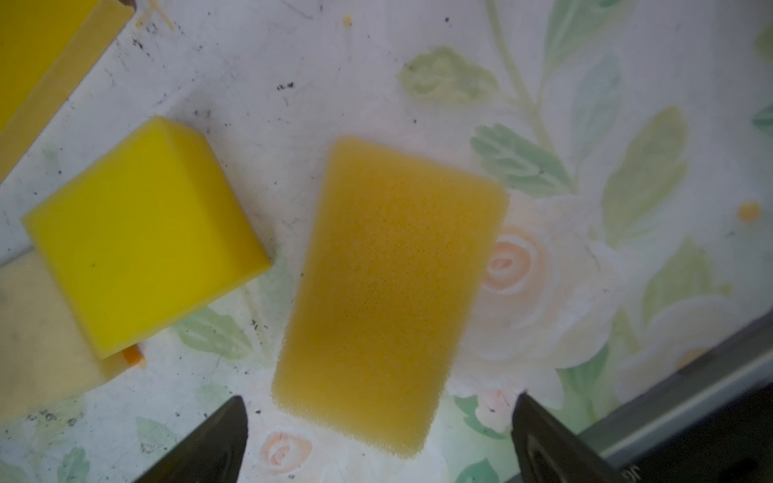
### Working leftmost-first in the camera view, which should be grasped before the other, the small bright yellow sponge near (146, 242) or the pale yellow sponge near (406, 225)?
the small bright yellow sponge

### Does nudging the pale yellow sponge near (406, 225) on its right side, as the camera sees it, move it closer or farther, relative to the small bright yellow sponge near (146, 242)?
closer

